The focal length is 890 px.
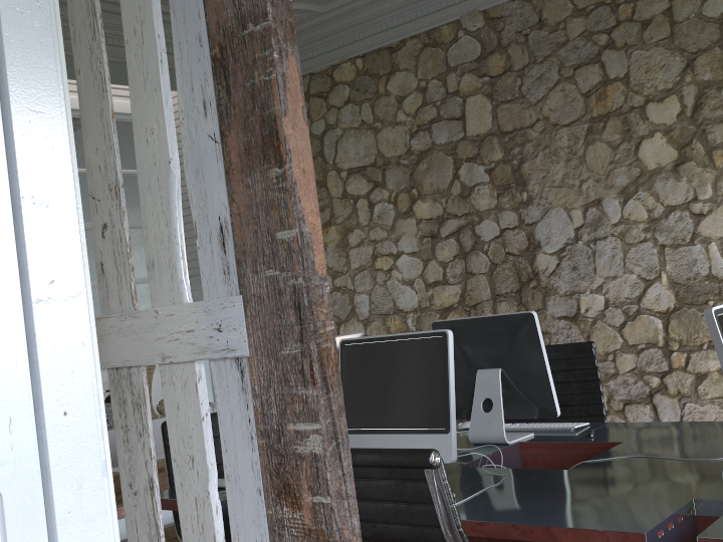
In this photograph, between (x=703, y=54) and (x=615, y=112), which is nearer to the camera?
(x=703, y=54)

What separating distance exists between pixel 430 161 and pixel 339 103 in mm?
779

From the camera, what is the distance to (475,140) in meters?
4.78

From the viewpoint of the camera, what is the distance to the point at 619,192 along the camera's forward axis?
4245mm

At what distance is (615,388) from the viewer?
4.33 meters

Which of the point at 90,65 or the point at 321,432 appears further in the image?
the point at 90,65

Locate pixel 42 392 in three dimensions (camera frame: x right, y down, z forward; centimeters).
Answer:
(-53, 20, 152)

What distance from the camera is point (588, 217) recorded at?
4356 mm

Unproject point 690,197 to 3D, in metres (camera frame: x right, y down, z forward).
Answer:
(1.51, -0.34, 4.02)

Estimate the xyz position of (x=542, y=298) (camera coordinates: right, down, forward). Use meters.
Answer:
(0.94, 0.14, 4.56)

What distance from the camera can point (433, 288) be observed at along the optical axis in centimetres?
503

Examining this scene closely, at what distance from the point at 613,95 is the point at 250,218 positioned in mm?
2985

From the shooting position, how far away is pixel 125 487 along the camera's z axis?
6.73 ft

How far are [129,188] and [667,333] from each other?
309cm

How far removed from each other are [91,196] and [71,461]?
73cm

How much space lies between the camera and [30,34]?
157 cm

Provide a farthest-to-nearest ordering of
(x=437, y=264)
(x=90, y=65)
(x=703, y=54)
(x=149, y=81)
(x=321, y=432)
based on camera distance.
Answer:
(x=437, y=264) → (x=703, y=54) → (x=90, y=65) → (x=149, y=81) → (x=321, y=432)

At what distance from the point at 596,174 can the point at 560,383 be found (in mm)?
1078

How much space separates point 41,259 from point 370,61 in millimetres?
3924

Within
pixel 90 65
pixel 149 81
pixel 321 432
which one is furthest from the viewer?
pixel 90 65

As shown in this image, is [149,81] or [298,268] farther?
[149,81]

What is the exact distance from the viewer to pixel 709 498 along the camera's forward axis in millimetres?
2246

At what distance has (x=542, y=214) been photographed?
14.8 ft
